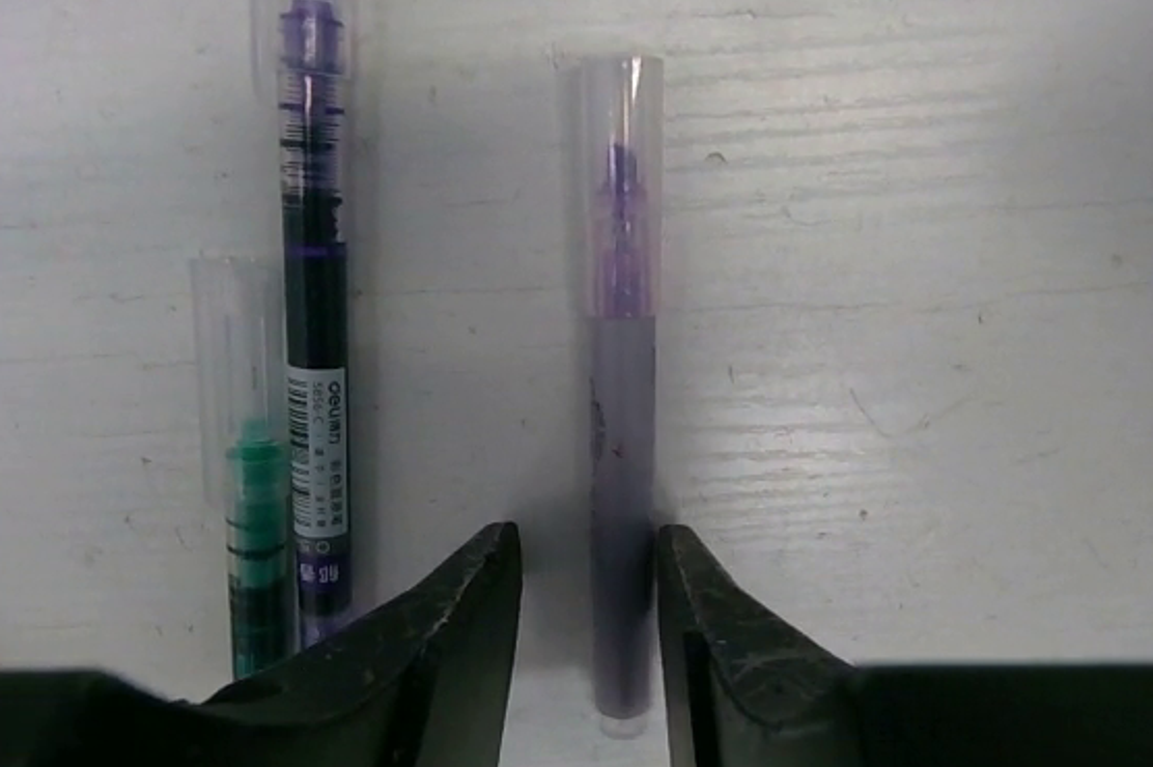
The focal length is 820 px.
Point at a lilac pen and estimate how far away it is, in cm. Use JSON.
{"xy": [621, 88], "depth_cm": 12.7}
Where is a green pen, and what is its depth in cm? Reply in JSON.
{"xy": [239, 291], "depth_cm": 13.2}
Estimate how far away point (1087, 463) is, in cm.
15.1
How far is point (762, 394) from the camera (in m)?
0.14
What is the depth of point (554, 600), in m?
0.15
